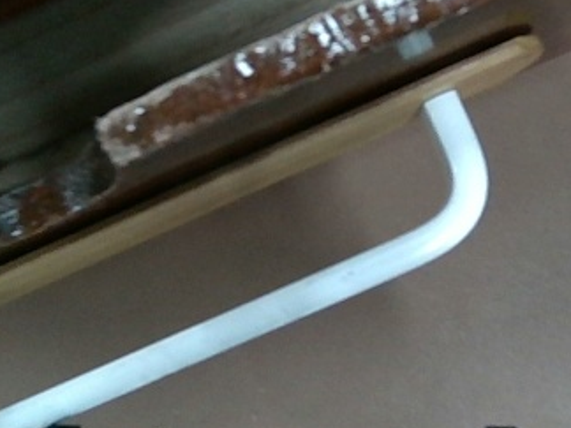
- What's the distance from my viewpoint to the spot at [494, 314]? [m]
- 0.285 m
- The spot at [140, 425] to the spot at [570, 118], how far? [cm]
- 22.9 cm
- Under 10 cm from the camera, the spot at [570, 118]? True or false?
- False
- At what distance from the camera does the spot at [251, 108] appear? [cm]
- 10.1 cm
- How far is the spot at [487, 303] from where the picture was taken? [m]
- 0.286 m
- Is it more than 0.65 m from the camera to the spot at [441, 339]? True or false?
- False
